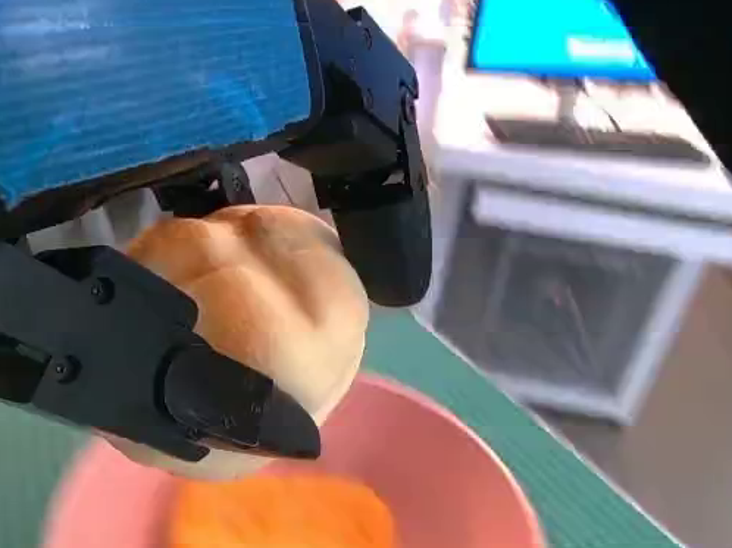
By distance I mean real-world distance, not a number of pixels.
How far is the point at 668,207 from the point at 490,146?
0.326 metres

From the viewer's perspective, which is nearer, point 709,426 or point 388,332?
point 388,332

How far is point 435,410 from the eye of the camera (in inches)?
12.41

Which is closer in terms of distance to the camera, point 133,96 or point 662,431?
point 133,96

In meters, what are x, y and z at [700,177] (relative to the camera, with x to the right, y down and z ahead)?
(0.558, -0.162, 1.005)

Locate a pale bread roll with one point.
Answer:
(243, 318)

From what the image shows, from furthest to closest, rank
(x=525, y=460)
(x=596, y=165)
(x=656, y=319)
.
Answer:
1. (x=656, y=319)
2. (x=596, y=165)
3. (x=525, y=460)

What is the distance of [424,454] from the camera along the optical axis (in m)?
0.313

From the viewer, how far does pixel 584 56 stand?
1.005 meters

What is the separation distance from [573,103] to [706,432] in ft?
3.257

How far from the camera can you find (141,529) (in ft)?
0.833

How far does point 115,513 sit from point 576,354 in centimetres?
129.6

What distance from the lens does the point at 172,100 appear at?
6.3 centimetres

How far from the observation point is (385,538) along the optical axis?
0.894 feet

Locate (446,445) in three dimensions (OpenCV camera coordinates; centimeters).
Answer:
(4.2, 9.1, 30.7)

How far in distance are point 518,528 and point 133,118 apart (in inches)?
9.88

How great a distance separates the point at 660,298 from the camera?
4.246ft

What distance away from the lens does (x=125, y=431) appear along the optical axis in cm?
8.2
